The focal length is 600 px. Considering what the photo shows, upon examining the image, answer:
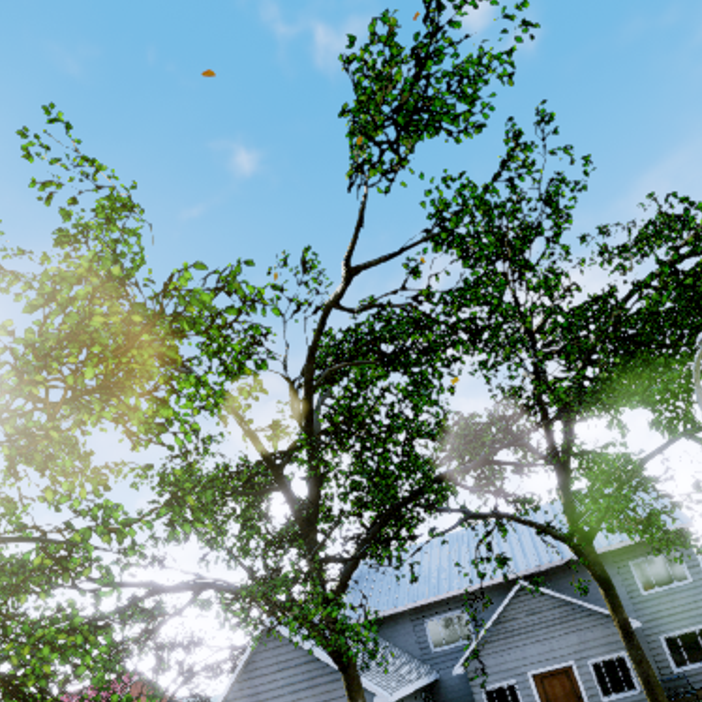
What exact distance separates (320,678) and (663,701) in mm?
10078

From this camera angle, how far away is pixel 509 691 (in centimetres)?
2056

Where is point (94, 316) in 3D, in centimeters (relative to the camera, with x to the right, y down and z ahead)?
(-268, -31, 645)

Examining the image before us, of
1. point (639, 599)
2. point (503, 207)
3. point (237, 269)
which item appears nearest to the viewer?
point (237, 269)

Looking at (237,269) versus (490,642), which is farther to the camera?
(490,642)

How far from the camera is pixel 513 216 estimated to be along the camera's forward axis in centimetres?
1369

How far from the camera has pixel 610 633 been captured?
66.6 feet

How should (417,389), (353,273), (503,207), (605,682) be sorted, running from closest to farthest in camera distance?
(353,273)
(503,207)
(417,389)
(605,682)

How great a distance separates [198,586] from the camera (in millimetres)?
13859

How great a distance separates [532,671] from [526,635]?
1.24 m

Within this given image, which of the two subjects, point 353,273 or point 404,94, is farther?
point 353,273

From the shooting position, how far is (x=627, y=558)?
935 inches

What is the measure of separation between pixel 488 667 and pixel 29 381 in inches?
790

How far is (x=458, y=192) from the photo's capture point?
10315mm

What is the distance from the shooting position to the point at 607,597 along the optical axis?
1673cm

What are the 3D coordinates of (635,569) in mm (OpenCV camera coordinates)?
(11748, 9113, 23539)

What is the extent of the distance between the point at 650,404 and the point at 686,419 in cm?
103

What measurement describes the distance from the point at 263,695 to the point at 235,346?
49.6 feet

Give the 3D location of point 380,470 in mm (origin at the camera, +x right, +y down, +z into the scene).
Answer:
(712, 2932, 14064)

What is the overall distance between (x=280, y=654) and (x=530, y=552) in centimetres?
1238

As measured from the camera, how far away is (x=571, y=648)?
2049 cm

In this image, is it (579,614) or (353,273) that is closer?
(353,273)

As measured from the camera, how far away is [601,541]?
2419 centimetres
